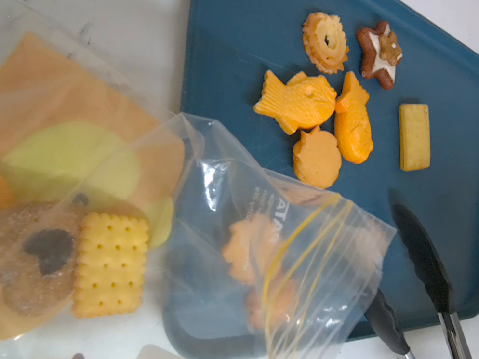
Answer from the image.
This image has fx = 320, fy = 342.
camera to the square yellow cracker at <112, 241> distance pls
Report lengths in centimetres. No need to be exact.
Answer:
around 15 cm
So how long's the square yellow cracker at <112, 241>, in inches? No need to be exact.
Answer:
around 2 in
